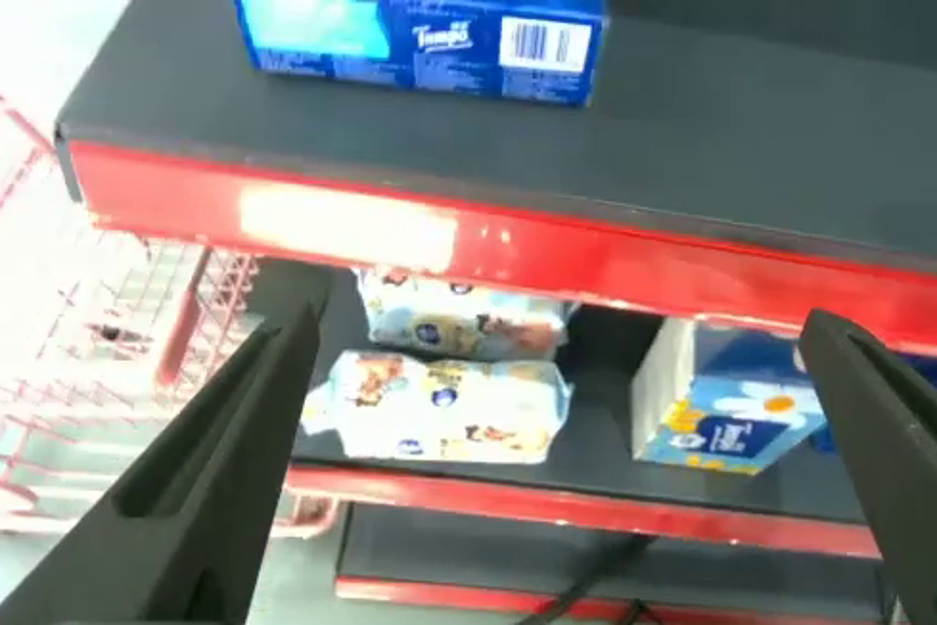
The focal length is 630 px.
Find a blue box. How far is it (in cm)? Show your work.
Position in the image: (506, 48)
Edge pixels: (251, 52), (598, 52)
Size in the image = 598 - 251 = 347 px
Physical size ~ 15.8 cm
Distance = focal length * physical size / size in the image = 630 * 15.8 / 347 = 28.7 cm
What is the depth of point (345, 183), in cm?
27.3
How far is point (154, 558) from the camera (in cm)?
7.1
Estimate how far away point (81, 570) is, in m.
0.070
